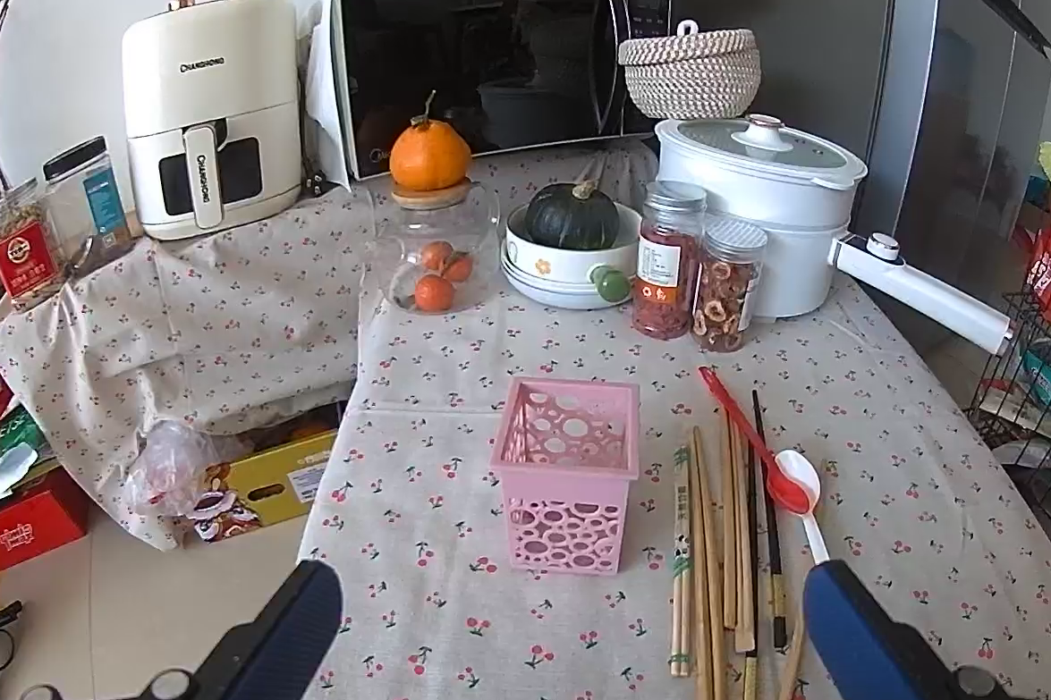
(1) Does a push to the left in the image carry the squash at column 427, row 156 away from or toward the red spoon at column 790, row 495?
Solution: away from
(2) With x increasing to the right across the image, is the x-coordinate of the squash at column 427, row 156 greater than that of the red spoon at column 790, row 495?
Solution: no
